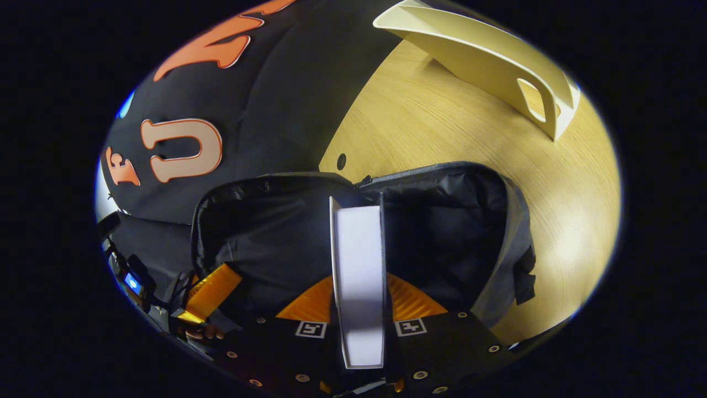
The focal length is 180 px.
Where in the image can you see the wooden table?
[442,127]

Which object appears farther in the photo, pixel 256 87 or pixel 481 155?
pixel 256 87

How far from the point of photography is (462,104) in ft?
0.667

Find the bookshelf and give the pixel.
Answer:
(497,61)

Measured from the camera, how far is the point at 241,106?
0.323 meters

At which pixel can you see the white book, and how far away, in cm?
(359,249), 11.6 cm

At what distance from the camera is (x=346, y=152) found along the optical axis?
0.512 meters

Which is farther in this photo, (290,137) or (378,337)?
(290,137)

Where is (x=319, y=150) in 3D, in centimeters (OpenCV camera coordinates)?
(-13.3, -22.8, 62.7)

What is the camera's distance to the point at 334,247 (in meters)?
0.118

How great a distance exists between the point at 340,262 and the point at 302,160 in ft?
1.965

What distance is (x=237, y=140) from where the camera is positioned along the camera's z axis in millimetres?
413

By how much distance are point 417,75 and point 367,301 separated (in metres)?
0.440

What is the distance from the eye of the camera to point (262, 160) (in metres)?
0.538

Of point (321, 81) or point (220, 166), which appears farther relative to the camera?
point (220, 166)

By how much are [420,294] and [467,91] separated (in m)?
0.322

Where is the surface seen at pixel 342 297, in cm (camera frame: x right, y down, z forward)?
(-0.9, 7.3, 10.5)

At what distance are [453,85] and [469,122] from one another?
0.093m

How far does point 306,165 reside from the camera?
0.673 metres

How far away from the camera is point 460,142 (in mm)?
220
